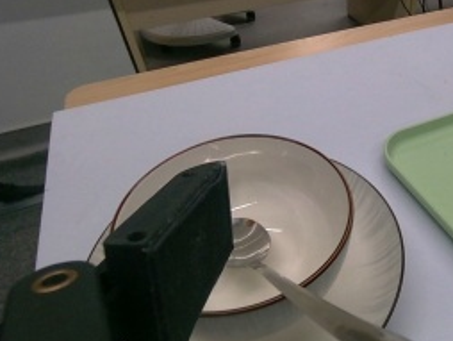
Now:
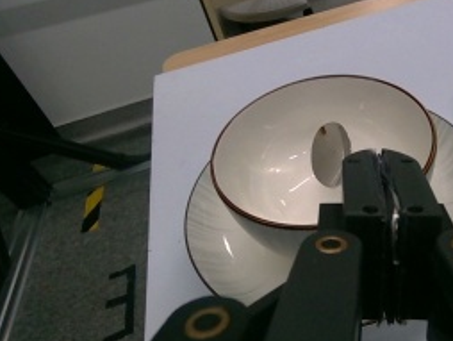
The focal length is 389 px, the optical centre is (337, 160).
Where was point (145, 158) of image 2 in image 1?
[40, 189]
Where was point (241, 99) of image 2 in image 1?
[154, 143]
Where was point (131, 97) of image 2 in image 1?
[27, 119]
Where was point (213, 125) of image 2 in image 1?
[119, 173]
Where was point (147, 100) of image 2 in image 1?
[46, 125]
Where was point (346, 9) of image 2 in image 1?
[272, 50]
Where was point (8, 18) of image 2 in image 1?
out of view
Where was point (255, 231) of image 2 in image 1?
hidden
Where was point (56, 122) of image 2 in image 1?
out of view
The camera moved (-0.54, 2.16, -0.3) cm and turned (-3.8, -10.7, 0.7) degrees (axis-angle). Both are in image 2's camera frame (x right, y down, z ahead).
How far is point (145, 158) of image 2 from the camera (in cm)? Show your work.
Match in image 1: (40, 189)
Lens distortion: small
With the camera's turn undone = (40, 189) rotated by (3.8, 10.7, -0.7) degrees = (142, 164)
Parallax in y = 164 - 158 = 6 px, too small to triangulate
Depth by eye ≈ 127.8 cm
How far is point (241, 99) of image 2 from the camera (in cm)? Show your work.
Match in image 1: (154, 143)
Lens distortion: small
With the camera's turn undone = (154, 143) rotated by (3.8, 10.7, -0.7) degrees = (235, 121)
Parallax in y = 121 - 99 = 22 px
Pixels from centre = 121 - 160 = -39 px
Depth = (focal length · move down - pixels from centre · move ahead) / parallax = (389 · 2.16 - (-39) · (-0.3)) / 22 = (840.24 - 11.7) / 22 = 828.54 / 22 = 37.7 cm
